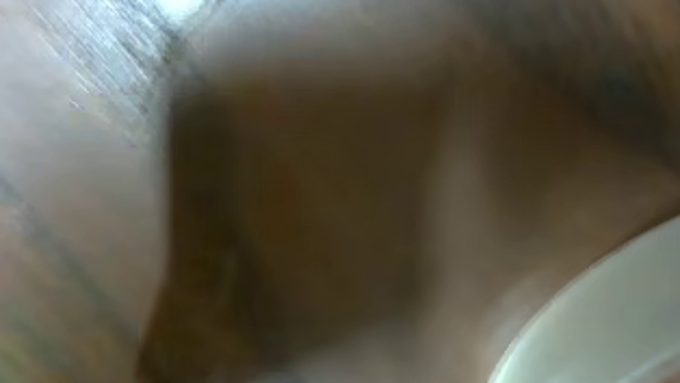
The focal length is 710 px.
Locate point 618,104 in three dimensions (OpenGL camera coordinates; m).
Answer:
(0.029, 0.009, -0.070)

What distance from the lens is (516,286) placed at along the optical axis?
8.3 centimetres

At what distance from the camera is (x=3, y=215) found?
3.68 inches

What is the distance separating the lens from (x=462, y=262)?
0.083 metres

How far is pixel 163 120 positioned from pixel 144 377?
4.2 centimetres

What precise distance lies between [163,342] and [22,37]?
0.043 metres

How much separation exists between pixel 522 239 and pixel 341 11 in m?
0.033

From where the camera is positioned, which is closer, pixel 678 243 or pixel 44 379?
pixel 678 243

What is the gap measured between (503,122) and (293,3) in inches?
0.97

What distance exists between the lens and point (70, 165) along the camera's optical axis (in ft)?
0.287

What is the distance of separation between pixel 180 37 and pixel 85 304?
4.2 cm

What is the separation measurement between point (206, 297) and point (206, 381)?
1.6cm

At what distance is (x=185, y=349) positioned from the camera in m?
0.099

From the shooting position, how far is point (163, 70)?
3.10 inches

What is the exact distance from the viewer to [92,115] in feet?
0.274

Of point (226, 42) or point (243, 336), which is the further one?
point (243, 336)

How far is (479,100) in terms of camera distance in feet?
0.238

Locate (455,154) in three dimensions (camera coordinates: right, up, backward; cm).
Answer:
(1.3, 0.4, -7.6)

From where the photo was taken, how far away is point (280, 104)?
7.8 centimetres

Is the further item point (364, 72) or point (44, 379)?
point (44, 379)

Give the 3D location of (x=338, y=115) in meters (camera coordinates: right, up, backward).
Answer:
(0.000, 0.008, -0.077)
